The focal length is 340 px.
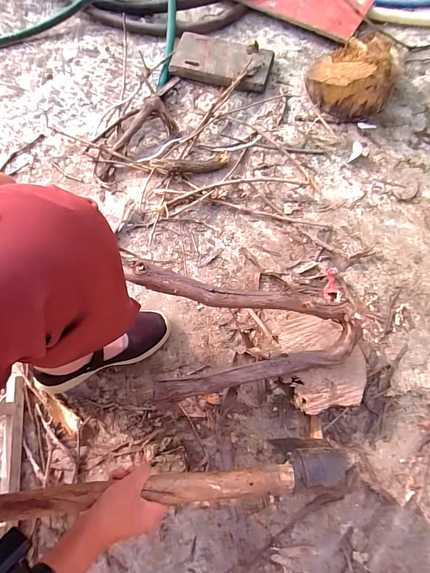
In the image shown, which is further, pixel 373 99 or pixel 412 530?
pixel 373 99

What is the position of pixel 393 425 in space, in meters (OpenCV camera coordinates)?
(0.305, 0.238, 0.593)

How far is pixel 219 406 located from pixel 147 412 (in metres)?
0.130

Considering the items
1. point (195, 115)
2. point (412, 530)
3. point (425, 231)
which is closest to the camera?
point (412, 530)

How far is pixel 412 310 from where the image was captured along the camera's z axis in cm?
65.1

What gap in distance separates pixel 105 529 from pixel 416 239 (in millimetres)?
722

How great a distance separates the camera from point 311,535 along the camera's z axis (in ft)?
1.800

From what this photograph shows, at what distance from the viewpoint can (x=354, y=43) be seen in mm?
759

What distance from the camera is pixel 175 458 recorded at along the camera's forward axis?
568 mm

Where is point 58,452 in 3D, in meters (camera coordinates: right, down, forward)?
(-0.270, 0.285, 0.589)

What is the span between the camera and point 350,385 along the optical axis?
552 mm

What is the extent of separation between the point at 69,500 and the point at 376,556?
466mm

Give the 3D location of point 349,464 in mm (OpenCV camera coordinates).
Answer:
(176, 232, 453)

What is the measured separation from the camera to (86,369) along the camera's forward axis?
1.779 feet

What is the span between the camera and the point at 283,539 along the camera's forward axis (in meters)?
0.547

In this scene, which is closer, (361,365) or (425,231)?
(361,365)

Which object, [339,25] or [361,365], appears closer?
[361,365]

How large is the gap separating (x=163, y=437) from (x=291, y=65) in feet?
3.061

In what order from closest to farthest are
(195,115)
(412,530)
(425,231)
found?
(412,530) → (425,231) → (195,115)

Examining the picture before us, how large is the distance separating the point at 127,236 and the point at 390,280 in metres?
0.546

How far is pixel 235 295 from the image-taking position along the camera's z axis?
1.529 feet

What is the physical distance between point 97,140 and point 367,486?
2.858 feet

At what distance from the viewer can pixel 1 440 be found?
0.601 m
